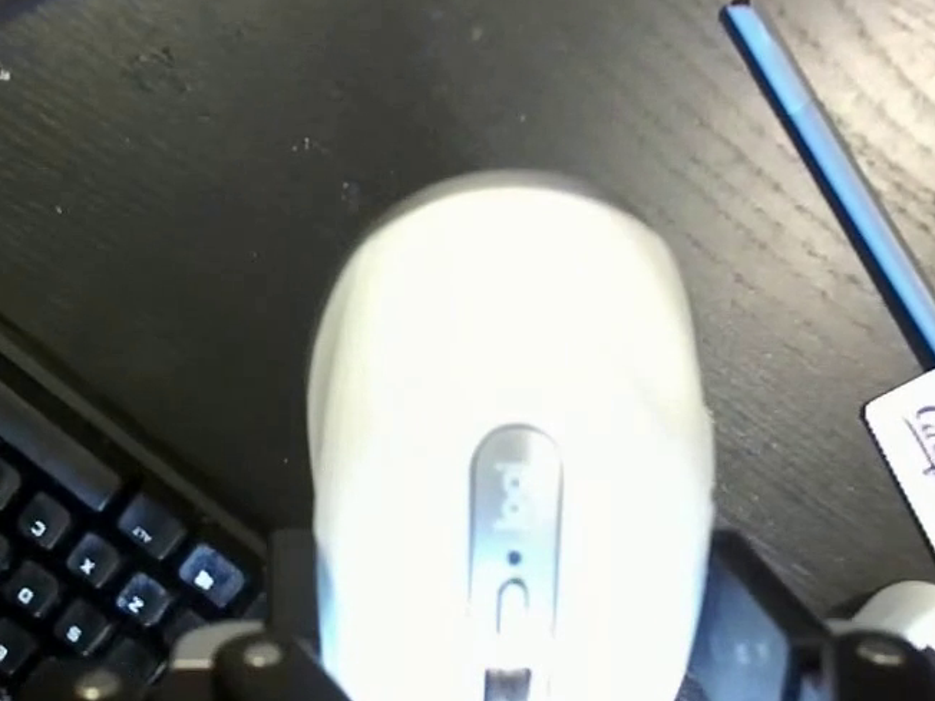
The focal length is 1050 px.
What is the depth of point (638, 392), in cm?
15.6
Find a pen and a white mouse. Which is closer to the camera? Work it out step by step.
Pen: at (864, 217), depth ~ 31.0 cm
White mouse: at (506, 415), depth ~ 15.5 cm
Depths: 15.5 < 31.0
Closer: white mouse
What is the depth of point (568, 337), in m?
0.157
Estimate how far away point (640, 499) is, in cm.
15.6
